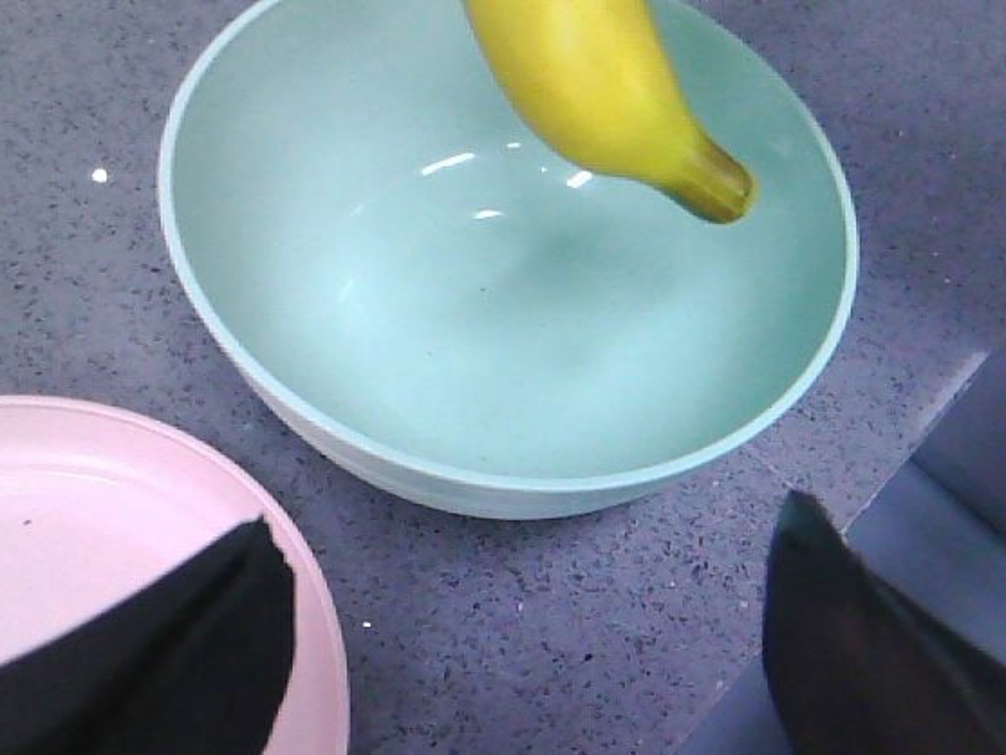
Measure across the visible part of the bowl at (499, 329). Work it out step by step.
Actual size ≈ 18.2 cm
Opposite edges: (172, 259), (855, 259)
Size in pixels = 855 - 172 = 683 px
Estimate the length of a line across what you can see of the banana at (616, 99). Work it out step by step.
Actual size ≈ 3.2 cm
Opposite edges: (546, 142), (670, 67)
Size in pixels = √((670 - 546)² + (142 - 67)²) = 145 px
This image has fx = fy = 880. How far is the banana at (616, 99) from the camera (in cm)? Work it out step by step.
Depth = focal length · actual size / size in pixels = 880 · 3.2 / 145 = 19.4 cm
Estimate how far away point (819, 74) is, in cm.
44.9
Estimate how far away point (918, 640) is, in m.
0.085
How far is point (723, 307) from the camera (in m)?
0.302
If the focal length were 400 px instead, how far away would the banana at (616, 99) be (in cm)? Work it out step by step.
Depth = focal length · actual size / size in pixels = 400 · 3.2 / 145 = 8.8 cm
